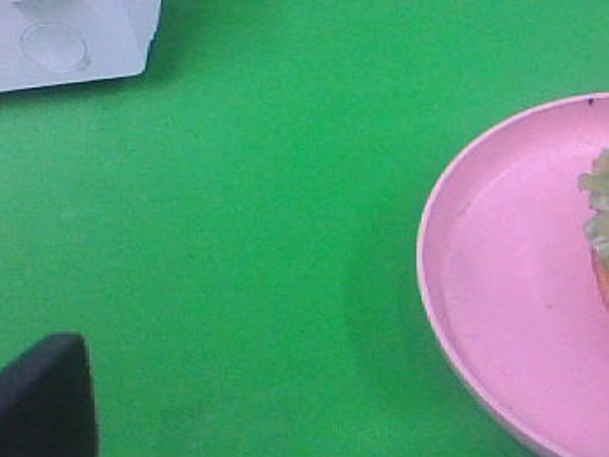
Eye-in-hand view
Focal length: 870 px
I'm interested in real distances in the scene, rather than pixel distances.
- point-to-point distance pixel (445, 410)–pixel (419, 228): 3.9 in
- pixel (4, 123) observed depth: 20.3 in
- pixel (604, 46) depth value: 20.1 in
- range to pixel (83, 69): 20.2 in
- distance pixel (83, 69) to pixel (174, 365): 7.9 in
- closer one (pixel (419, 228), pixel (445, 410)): pixel (445, 410)
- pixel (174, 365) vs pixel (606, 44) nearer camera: pixel (174, 365)
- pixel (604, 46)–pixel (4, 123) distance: 14.0 in
